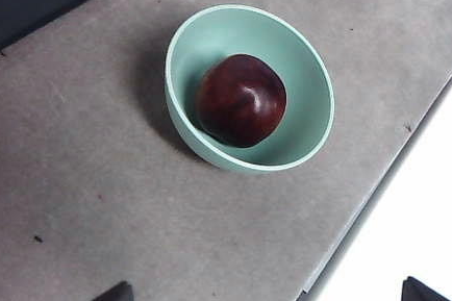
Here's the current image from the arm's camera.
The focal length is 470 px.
(1) What would you say the width of the apple is? Tell me briefly.
Solution: Approximately 5.8 cm.
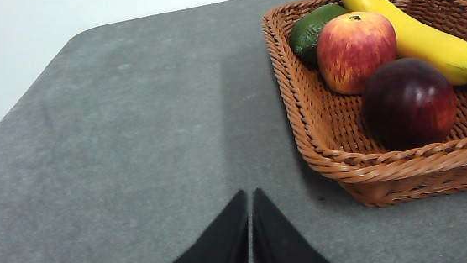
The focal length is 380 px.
(2) What would you say the width of the red-yellow apple at (357, 41) is? Tell me briefly.
Solution: Approximately 6.6 cm.
